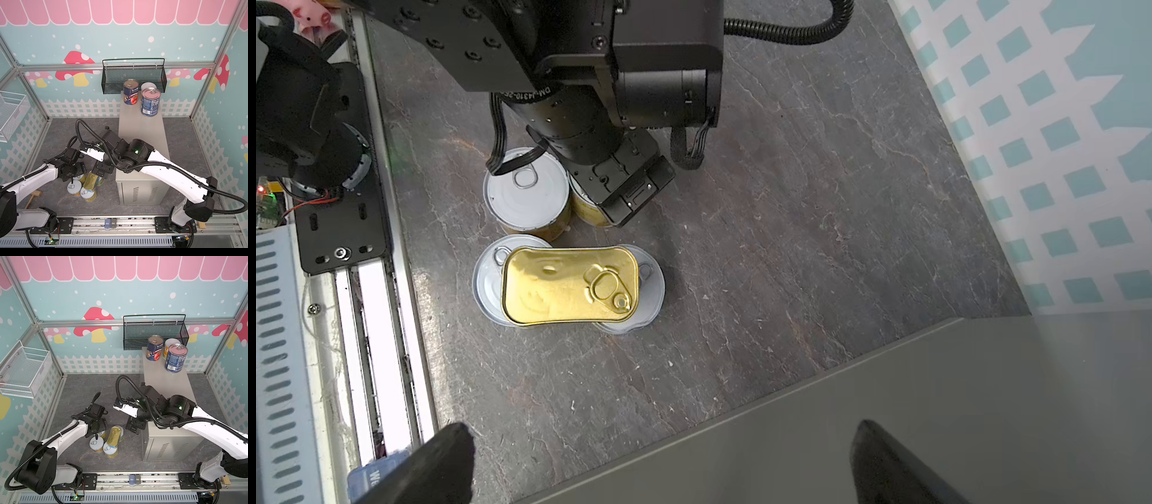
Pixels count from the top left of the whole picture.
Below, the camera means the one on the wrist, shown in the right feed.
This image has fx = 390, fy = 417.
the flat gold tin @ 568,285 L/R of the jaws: left
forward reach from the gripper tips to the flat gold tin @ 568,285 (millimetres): 183
